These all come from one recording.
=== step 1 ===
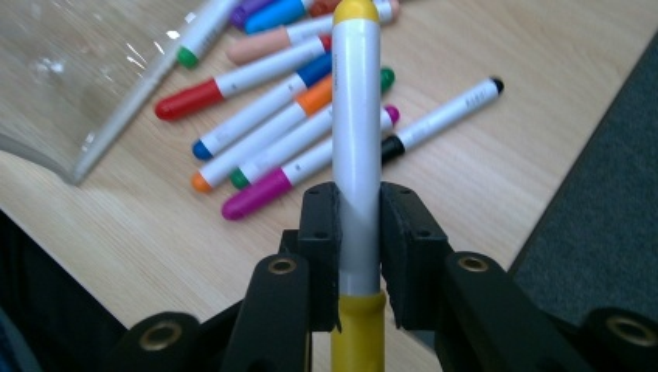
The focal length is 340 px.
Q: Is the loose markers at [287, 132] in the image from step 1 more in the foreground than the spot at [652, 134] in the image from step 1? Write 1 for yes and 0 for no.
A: 1
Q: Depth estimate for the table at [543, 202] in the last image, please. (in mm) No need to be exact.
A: 226 millimetres
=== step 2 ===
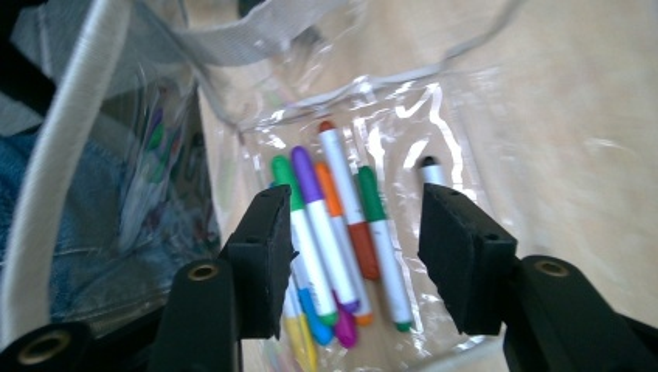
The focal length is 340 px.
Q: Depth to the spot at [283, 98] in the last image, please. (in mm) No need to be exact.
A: 299 millimetres
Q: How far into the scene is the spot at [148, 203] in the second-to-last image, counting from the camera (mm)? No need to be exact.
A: 228 millimetres
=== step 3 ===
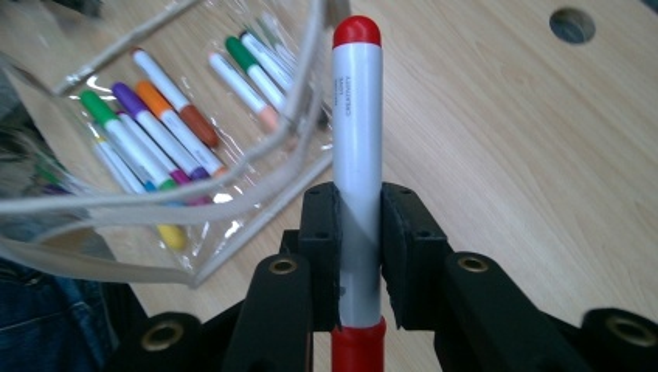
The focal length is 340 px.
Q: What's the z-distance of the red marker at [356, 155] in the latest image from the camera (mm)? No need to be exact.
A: 103 millimetres
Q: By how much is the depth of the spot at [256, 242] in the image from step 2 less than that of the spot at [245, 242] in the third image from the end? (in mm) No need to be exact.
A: 149 millimetres
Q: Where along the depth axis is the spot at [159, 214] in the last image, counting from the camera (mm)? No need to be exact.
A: 292 millimetres
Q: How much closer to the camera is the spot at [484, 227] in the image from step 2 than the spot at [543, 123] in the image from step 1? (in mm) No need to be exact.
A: 166 millimetres
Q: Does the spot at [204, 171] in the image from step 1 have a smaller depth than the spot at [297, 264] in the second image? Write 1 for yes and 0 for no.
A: 1
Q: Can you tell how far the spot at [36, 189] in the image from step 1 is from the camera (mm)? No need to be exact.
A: 231 millimetres
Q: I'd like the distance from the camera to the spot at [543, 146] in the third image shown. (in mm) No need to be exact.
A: 327 millimetres
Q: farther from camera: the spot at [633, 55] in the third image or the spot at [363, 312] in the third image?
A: the spot at [633, 55] in the third image
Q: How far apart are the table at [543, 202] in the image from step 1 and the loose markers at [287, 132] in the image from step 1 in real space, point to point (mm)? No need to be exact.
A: 180 millimetres
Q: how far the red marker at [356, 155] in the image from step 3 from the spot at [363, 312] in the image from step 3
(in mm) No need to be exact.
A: 48 millimetres
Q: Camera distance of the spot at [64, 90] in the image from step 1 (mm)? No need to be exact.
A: 251 millimetres
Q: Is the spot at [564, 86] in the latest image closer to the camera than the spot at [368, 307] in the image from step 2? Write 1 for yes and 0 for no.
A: 0
